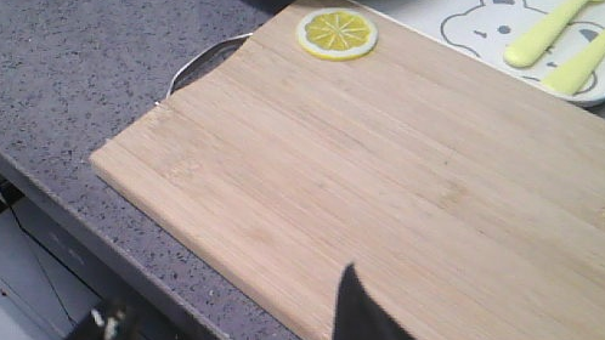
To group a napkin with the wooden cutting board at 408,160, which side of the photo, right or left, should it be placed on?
right

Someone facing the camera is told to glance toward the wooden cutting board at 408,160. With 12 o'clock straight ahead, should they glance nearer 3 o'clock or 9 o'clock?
9 o'clock

